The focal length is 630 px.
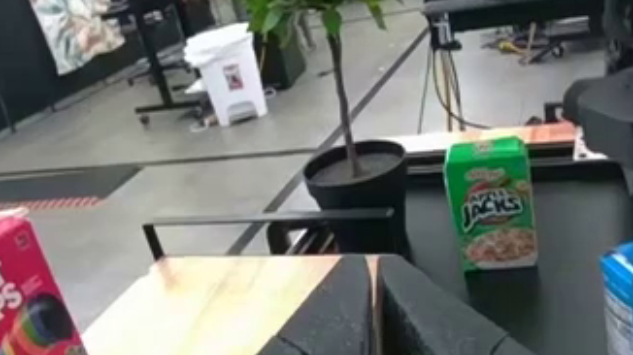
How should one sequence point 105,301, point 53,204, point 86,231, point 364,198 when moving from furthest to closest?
point 53,204 → point 86,231 → point 105,301 → point 364,198

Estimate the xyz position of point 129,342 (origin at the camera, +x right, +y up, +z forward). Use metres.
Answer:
(-0.119, -0.105, 0.398)

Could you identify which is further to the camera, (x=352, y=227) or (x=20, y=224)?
(x=352, y=227)

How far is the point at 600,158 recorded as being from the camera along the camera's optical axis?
2.436ft

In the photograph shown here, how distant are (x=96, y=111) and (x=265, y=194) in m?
2.899

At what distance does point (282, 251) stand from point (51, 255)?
8.300 feet

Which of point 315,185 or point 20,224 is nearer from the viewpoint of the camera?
point 20,224

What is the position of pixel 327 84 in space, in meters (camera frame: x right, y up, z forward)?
(0.076, 0.669, 4.520)

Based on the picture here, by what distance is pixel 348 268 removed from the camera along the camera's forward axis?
9.9cm

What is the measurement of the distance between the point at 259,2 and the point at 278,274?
0.269 m

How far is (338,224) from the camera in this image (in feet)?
2.299

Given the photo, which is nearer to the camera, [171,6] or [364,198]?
[364,198]

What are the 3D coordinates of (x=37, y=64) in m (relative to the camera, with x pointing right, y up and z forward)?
(-2.434, 0.984, 5.459)

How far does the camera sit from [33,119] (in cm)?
549.2

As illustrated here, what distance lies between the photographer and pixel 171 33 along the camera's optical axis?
5.141m

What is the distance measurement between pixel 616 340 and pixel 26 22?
5784 mm

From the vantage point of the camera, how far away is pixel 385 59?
15.128 ft

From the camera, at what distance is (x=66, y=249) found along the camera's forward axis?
9.841 ft

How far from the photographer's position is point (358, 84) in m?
4.227

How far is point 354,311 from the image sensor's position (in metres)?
0.081

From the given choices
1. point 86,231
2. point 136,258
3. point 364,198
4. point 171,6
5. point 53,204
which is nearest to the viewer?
point 364,198

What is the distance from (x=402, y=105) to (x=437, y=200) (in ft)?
9.715

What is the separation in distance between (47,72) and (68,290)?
350.5 centimetres
